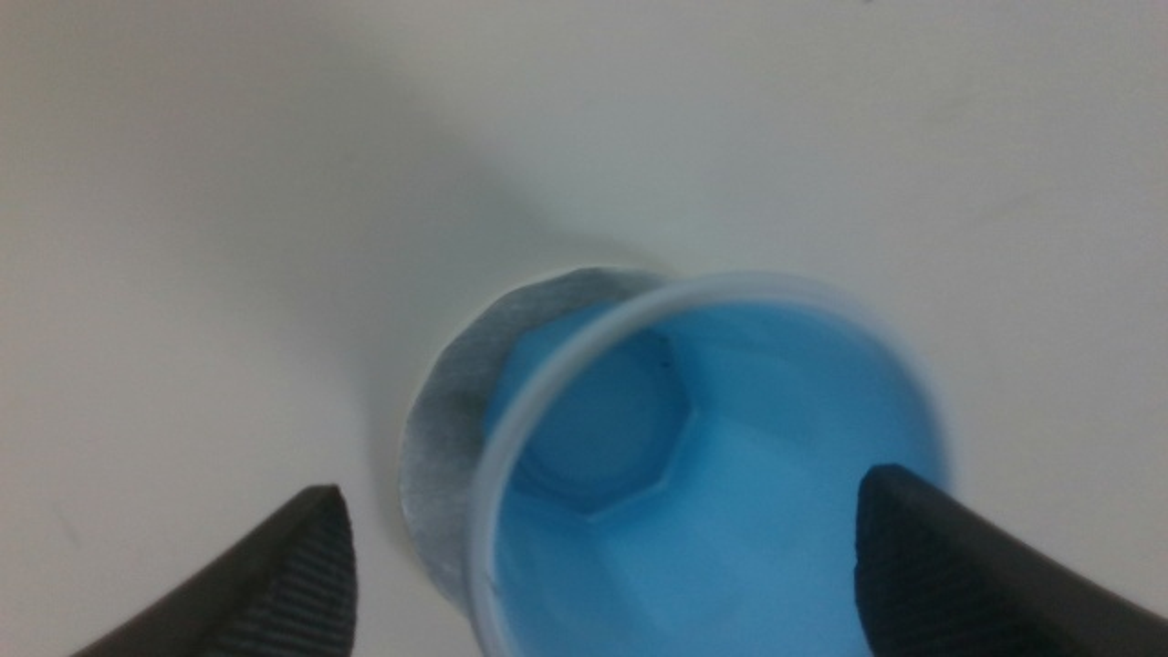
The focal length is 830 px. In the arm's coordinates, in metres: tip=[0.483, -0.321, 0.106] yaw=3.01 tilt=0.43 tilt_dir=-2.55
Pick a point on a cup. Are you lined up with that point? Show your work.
Cup: pixel (703, 482)
Where the gripper would land: (505, 448)
Gap right in the image ≈ 0.050 m
Gap up in the image ≈ -0.015 m
Image right, in the arm's axes = (cos(yaw), sin(yaw)) = (cos(3.01), sin(3.01)) = (-0.991, 0.131)
Image up, in the arm's axes = (-sin(yaw), cos(yaw)) = (-0.131, -0.991)
Move = gap right × image right + gap up × image up = 0.050 × (-0.991, 0.131) + (-0.015) × (-0.131, -0.991) = (-0.048, 0.021) m
Target = tip + move = (0.483, -0.321) + (-0.048, 0.021) = (0.435, -0.300) m
Length of the move = √((-0.048)² + 0.021²) = 0.052 m
Lined up (within 0.02 m)? 0.052 ≥ 0.02, so no
